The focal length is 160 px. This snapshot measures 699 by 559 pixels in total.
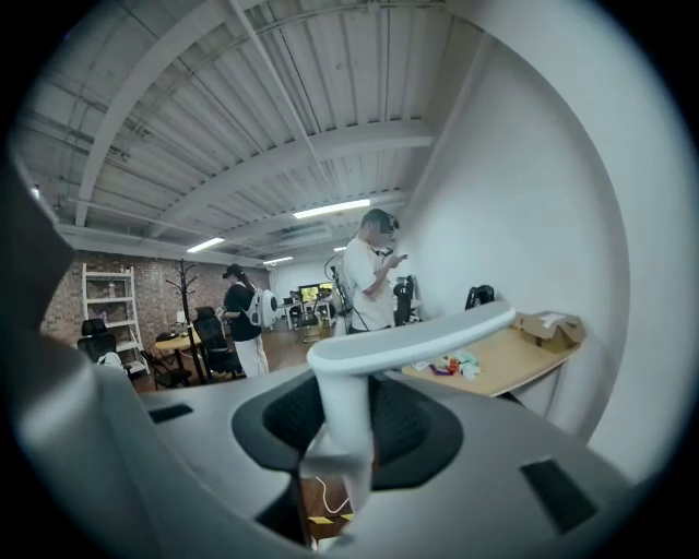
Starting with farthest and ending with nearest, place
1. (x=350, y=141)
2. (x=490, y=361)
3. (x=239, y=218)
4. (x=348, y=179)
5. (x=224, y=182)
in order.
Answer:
(x=239, y=218) > (x=348, y=179) > (x=224, y=182) > (x=350, y=141) > (x=490, y=361)

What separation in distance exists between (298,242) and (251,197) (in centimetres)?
204.4

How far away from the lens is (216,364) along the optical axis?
1.579 m

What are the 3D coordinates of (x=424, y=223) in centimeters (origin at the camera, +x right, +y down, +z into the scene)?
(135.6, -90.9, 269.0)

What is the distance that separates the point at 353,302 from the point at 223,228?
170.20 inches

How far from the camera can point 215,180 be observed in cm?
184.7

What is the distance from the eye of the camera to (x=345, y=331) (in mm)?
1208

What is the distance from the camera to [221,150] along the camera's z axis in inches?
57.39

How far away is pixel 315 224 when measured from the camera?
4503mm

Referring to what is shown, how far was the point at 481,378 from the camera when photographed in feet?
1.788

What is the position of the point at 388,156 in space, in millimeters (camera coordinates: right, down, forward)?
(635, -1839, 2210)

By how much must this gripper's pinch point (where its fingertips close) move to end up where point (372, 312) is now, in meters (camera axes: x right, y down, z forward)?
(0.181, 0.208, 0.993)

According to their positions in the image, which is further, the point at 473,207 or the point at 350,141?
the point at 350,141

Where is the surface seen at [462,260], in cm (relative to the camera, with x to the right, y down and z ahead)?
(134.0, -16.6, 169.2)

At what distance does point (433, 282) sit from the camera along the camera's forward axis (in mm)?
2723

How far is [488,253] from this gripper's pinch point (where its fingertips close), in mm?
1718

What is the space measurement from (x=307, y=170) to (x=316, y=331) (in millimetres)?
3749

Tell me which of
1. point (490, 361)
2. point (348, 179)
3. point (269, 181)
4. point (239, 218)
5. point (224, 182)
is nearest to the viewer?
point (490, 361)

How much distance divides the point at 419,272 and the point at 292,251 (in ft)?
12.676

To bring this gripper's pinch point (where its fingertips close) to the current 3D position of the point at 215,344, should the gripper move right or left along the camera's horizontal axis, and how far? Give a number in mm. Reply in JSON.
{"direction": "left", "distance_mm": 1718}

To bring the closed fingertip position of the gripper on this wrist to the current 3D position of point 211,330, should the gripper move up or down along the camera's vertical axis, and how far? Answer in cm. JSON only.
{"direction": "down", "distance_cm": 68.8}

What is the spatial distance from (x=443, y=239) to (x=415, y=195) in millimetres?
1160

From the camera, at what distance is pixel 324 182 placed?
274.5 centimetres

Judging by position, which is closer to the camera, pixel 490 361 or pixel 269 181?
pixel 490 361

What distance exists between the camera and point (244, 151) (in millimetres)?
1623

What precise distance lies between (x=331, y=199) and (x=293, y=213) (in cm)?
95.7

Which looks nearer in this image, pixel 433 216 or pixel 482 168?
pixel 482 168
